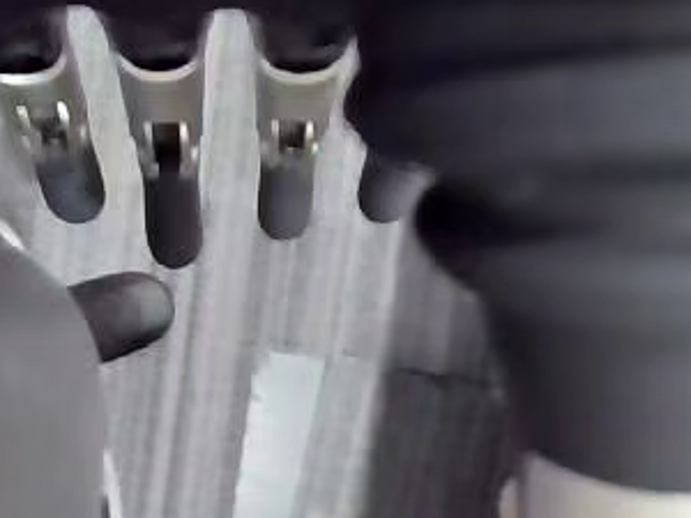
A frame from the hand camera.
<question>How far apart are the surface at <666, 450> and the surface at <385, 148> in real space, point to point, in centimetres? No need to be exact.</question>
<answer>about 4 cm</answer>
<question>Along the viewing direction, how far away is the surface at <190, 65>, in centimetres? No need to be exact.</question>
<answer>about 14 cm</answer>
<question>Kindly provide the distance between the surface at <190, 65> and the surface at <482, 160>. In centimetres, please. No need to be exact.</question>
<answer>about 9 cm</answer>
